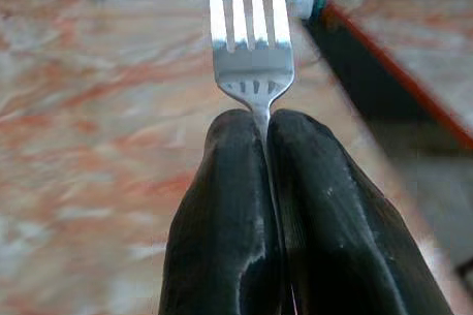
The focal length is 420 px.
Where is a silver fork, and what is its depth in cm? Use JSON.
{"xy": [254, 72], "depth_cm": 11.8}
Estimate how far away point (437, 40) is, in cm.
60.7
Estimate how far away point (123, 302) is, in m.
0.230
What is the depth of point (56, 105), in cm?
43.1
